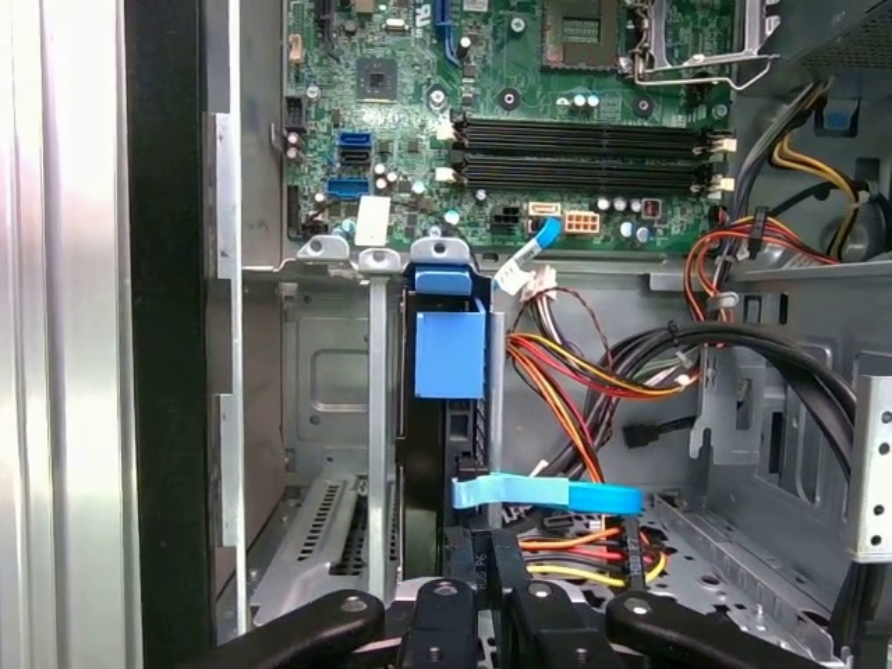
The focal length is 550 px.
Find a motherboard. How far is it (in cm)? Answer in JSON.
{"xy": [491, 114], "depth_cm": 29.9}
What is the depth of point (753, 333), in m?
0.251
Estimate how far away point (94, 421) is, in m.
0.318
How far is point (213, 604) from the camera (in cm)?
15.4
